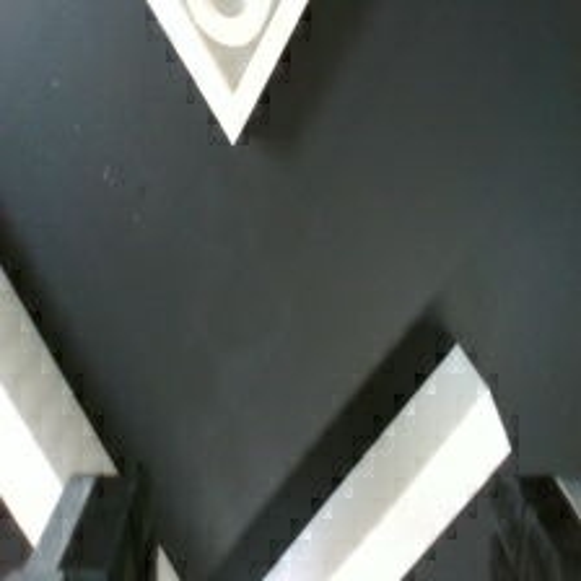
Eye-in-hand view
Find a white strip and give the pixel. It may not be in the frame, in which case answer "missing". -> (416, 473)
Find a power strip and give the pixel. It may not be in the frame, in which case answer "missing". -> missing
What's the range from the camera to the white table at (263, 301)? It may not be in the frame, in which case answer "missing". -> missing
